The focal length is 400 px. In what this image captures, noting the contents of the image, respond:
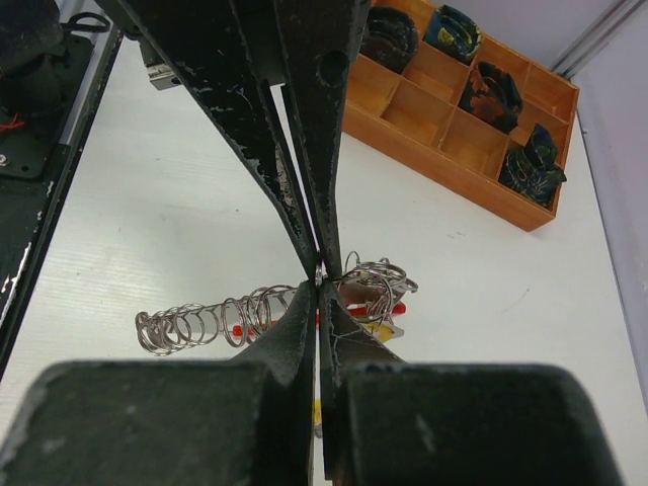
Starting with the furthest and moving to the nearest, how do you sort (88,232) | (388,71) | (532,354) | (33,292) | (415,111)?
1. (415,111)
2. (388,71)
3. (532,354)
4. (88,232)
5. (33,292)

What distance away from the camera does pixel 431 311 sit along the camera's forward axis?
1.516 feet

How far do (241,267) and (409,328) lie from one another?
20.0 centimetres

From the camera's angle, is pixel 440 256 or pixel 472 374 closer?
pixel 472 374

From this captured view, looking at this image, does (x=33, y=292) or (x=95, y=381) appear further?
(x=33, y=292)

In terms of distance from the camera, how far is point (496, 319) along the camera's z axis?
0.479 m

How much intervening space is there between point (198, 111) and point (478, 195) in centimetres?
37.3

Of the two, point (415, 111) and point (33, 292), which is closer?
point (33, 292)

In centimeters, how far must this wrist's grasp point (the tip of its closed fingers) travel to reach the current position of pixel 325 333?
5.6

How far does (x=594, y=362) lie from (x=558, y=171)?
9.62 inches

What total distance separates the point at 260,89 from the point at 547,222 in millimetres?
509

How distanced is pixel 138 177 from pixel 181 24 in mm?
399

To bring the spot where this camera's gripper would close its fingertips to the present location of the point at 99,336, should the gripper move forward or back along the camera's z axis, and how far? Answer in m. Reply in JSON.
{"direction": "forward", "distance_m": 0.220}

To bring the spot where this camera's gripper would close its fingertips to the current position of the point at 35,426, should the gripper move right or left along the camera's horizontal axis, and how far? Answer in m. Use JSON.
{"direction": "left", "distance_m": 0.021}

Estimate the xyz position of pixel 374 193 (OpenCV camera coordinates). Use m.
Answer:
(0.064, -0.064, 0.503)

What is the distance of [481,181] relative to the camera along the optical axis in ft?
1.628

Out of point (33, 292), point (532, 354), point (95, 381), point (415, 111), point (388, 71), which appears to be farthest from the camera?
point (415, 111)

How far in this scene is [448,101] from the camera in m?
0.524

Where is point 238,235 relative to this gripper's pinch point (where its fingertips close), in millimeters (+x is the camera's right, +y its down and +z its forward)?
(-93, -27, 289)

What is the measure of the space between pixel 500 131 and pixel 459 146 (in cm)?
5.6

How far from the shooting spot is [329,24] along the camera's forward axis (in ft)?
0.285

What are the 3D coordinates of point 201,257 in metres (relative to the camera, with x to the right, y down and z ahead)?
(-0.130, 0.014, 0.420)

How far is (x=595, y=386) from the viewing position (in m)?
0.479

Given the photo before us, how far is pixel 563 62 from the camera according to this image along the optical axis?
0.702 m

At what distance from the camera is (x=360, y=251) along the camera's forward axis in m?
0.467

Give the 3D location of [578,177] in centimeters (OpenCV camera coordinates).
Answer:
(39.4, -10.3, 60.6)

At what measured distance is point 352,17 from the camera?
87 mm
